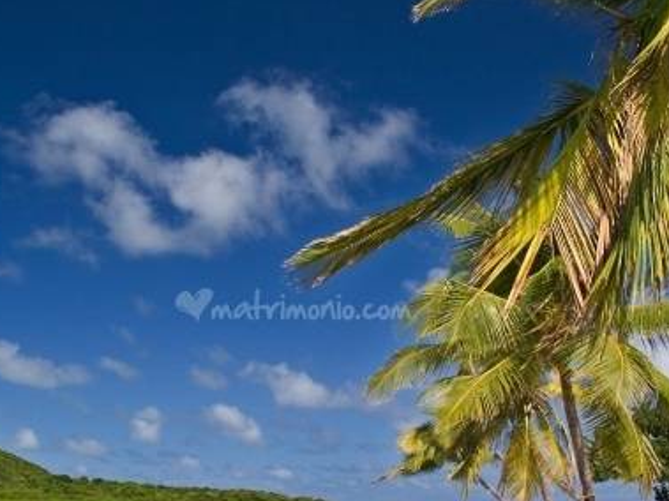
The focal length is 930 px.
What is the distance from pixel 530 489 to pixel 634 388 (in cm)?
595

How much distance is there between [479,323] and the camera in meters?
12.0

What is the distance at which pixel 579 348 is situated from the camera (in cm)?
1205

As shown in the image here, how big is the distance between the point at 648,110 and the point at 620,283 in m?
0.77

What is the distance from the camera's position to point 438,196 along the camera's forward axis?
473 cm

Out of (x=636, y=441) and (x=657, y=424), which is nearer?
(x=636, y=441)

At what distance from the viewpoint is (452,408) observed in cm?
1473

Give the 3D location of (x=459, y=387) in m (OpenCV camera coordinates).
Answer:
(2.27, 2.49, 16.87)

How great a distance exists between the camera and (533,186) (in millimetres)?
4425

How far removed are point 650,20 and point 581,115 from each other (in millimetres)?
642

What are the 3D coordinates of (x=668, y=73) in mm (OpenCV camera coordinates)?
(1428, -756, 4107)

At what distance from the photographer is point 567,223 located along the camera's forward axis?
16.1 ft

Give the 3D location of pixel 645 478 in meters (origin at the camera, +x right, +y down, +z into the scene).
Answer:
(4.94, 3.65, 14.83)

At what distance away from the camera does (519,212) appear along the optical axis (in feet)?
13.4

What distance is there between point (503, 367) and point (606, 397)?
1708 millimetres

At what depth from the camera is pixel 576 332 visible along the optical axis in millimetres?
4518

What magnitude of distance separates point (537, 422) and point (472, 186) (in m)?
17.1

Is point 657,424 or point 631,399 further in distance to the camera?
point 657,424

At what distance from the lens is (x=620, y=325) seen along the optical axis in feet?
14.1

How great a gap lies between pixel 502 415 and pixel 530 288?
178 inches

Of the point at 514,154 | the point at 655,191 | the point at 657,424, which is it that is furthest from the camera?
the point at 657,424

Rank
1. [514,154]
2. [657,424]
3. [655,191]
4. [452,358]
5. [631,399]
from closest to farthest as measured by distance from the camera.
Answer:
[655,191], [514,154], [631,399], [452,358], [657,424]

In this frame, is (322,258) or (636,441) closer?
(322,258)
